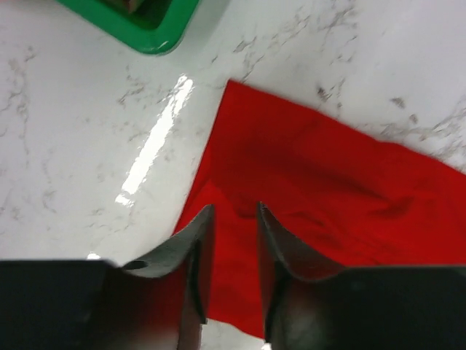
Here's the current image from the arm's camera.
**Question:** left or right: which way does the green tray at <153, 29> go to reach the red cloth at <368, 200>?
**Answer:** right

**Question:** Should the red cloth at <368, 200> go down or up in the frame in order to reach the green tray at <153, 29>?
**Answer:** up

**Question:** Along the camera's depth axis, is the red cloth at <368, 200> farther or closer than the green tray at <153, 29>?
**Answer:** farther

